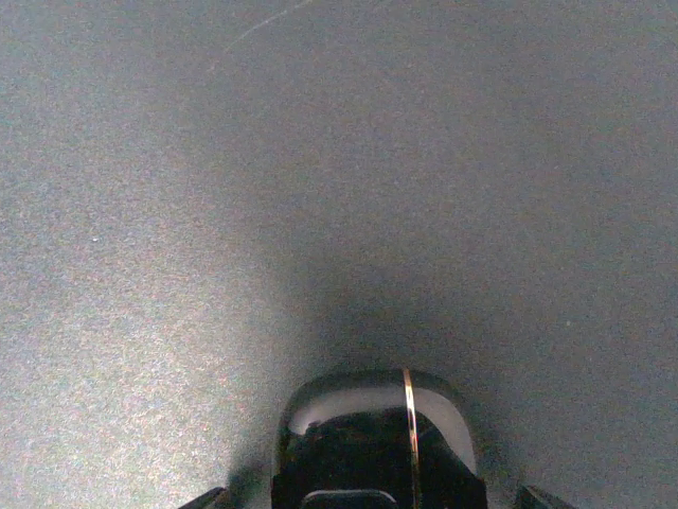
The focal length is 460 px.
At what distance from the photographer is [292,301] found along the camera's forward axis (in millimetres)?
112

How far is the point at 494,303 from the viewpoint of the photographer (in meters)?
0.109

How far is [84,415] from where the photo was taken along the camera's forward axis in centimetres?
11.4

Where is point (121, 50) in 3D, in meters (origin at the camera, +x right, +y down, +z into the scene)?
(-0.054, -0.051, 0.117)

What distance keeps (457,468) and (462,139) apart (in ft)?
0.242

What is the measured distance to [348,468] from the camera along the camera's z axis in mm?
88

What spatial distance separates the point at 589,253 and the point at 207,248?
0.093m

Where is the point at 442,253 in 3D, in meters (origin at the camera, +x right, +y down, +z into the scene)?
(0.025, 0.000, 0.110)

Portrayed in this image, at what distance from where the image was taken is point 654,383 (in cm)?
10.5

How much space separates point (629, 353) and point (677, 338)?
12mm

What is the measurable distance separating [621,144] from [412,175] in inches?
2.03

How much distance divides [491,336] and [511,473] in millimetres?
33

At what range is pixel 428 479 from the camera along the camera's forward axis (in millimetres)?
86

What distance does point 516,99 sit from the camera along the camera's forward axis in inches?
4.33

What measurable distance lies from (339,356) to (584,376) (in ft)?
0.194

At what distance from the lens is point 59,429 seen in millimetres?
114

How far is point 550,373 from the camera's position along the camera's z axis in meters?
0.107

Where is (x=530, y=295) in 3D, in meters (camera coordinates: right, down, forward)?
(0.046, 0.010, 0.108)
